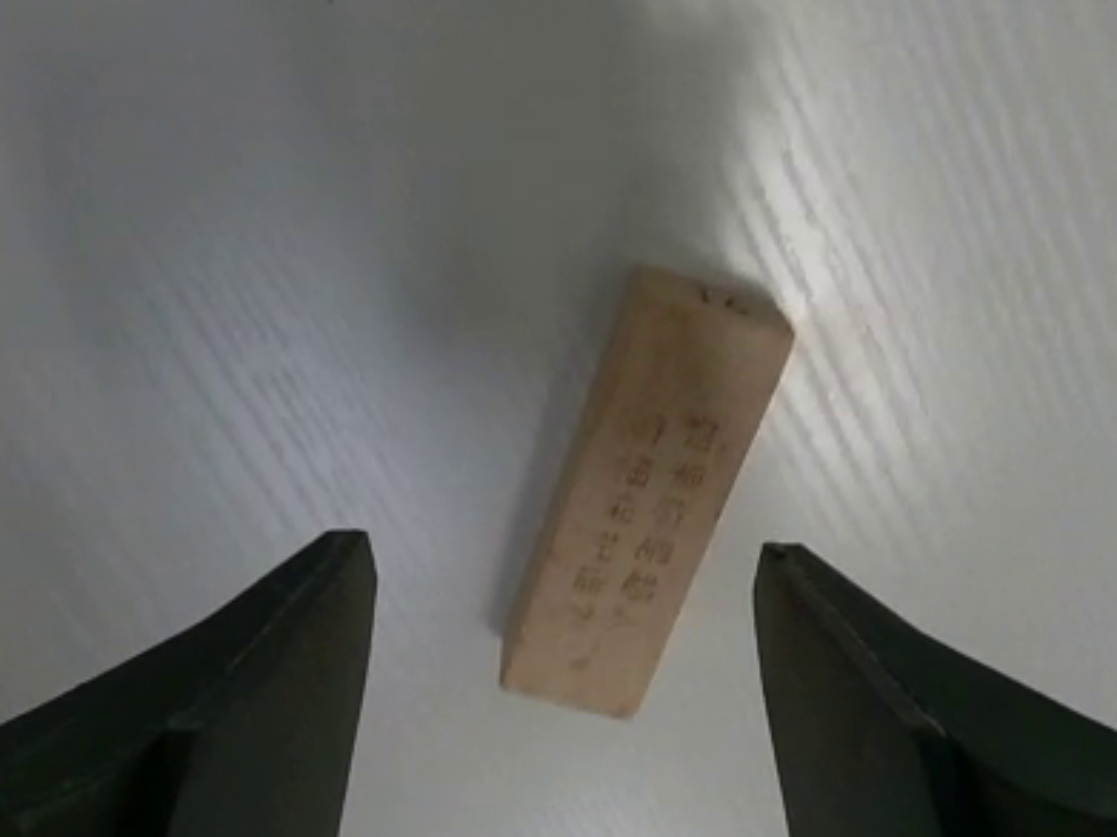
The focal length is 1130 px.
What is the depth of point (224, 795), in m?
0.089
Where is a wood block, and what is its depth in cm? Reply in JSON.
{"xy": [698, 352], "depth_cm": 16.7}
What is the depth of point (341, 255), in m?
0.173
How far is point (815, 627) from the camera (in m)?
0.112
